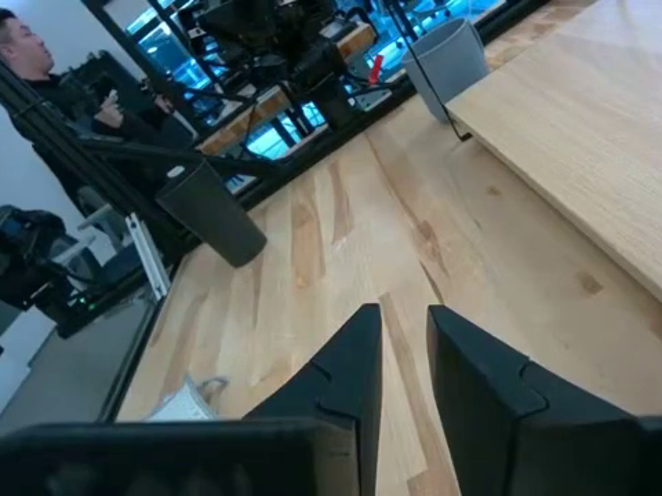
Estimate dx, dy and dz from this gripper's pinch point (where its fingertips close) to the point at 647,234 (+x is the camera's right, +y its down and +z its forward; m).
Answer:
(0.126, -0.024, 0.087)

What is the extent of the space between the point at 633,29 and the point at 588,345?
0.271m

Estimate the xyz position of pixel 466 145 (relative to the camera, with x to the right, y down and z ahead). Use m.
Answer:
(0.146, -0.110, 0.468)

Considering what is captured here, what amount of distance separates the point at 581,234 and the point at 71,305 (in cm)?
86.1

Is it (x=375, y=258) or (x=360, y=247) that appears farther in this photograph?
(x=360, y=247)

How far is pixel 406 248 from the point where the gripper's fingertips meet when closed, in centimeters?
29.2

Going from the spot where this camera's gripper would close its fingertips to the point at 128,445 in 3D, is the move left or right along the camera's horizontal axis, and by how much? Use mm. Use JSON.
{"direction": "left", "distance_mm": 36}

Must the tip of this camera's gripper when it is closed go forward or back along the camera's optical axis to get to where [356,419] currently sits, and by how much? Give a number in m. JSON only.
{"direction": "back", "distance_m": 0.050}

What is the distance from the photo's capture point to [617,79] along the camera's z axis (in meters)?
0.298

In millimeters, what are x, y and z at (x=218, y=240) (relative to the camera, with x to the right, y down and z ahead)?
(-140, -10, 581)

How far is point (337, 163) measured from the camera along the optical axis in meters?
0.677

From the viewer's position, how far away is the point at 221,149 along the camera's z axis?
69.94 inches

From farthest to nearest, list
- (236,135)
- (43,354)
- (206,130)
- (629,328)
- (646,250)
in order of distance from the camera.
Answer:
(206,130) → (236,135) → (43,354) → (629,328) → (646,250)

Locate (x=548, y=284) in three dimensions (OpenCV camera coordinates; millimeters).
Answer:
(135, 23, 268)

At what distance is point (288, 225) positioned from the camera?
60.7cm

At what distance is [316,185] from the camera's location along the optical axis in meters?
0.660

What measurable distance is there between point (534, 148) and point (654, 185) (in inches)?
3.91

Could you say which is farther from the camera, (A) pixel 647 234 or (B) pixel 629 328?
(B) pixel 629 328

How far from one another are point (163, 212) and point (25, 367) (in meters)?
0.354

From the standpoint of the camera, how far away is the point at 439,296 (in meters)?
0.324

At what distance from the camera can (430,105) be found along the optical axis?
53.9 cm

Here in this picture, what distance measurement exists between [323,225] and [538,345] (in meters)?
0.333

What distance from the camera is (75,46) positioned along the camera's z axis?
347.0cm

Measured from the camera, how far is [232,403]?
0.387 meters

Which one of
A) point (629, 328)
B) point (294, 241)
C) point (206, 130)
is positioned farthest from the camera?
point (206, 130)

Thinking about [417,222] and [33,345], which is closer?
[417,222]

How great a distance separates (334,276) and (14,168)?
3808 mm
